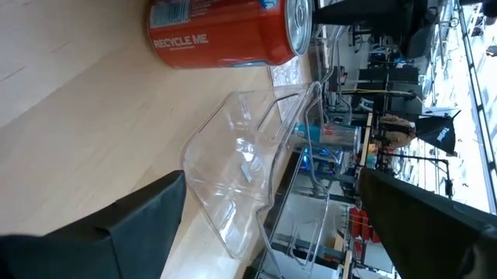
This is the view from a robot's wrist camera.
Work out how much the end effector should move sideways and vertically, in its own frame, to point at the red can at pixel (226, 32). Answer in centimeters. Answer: left: 2.4, then up: 6.5
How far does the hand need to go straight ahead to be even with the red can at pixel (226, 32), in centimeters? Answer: 10.3
